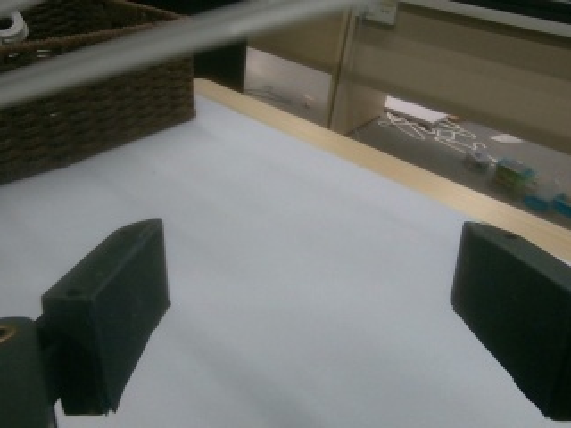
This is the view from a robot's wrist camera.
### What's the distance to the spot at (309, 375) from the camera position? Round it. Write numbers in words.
twenty-four centimetres

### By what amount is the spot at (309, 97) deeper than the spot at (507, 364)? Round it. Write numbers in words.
two hundred thirty-three centimetres

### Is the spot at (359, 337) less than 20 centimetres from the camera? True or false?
false

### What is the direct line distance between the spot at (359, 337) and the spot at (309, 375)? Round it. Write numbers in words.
five centimetres

